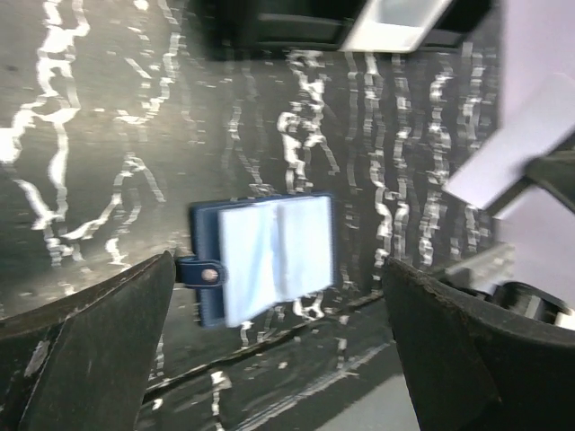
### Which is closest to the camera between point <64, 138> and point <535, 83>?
point <64, 138>

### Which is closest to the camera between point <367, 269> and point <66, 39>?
point <66, 39>

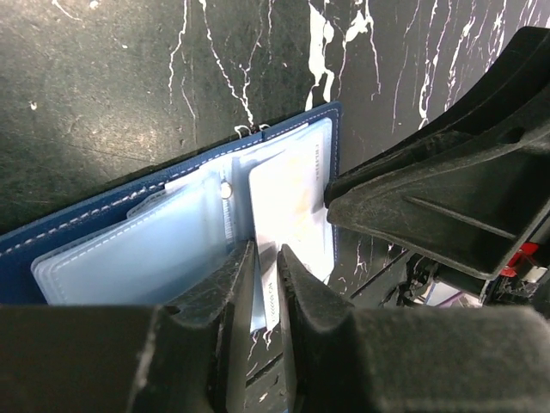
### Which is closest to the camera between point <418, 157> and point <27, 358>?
point <27, 358>

